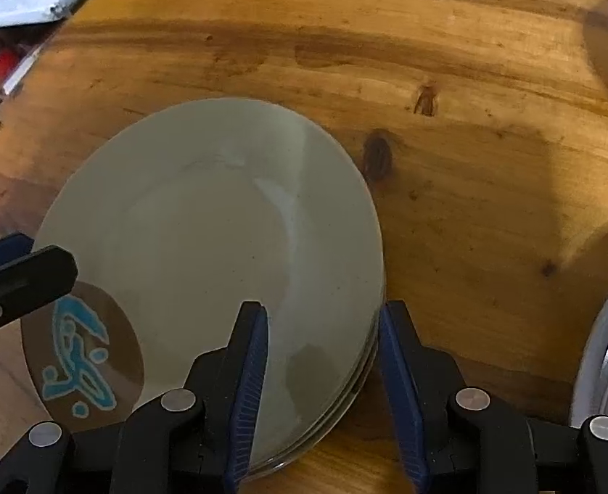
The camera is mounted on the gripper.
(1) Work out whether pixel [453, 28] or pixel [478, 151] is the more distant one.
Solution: Pixel [453, 28].
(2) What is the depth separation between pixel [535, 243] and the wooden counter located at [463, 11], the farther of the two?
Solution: 59 millimetres.
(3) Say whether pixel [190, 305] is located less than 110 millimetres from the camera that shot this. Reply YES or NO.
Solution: NO.
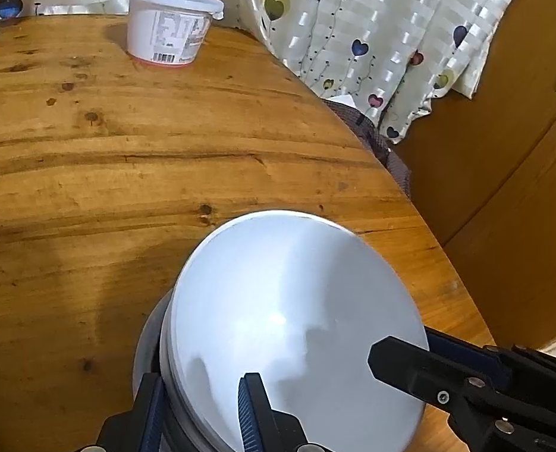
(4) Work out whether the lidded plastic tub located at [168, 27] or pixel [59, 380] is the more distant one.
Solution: The lidded plastic tub located at [168, 27].
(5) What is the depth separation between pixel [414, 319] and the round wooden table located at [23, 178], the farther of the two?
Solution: 51 millimetres.
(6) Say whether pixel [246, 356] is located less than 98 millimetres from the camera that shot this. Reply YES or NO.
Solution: NO.
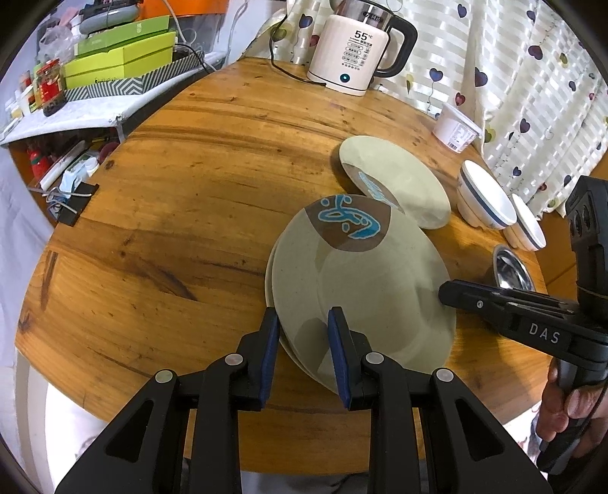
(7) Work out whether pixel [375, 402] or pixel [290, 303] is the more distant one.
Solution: Pixel [290, 303].
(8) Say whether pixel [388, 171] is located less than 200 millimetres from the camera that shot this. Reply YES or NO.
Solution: NO.
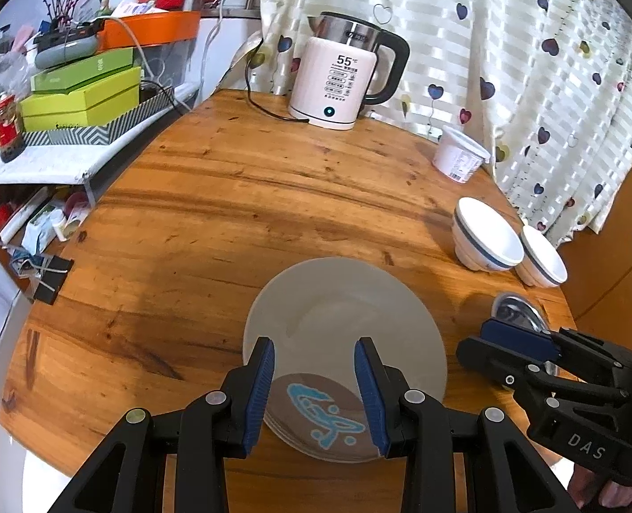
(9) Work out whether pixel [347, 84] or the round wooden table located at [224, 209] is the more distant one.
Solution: Pixel [347, 84].
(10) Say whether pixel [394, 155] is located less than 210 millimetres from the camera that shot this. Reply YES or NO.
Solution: NO.
